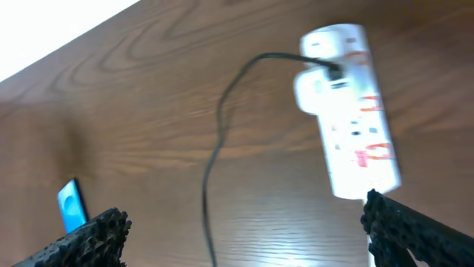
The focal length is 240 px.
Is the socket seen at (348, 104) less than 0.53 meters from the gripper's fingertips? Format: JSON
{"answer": true}
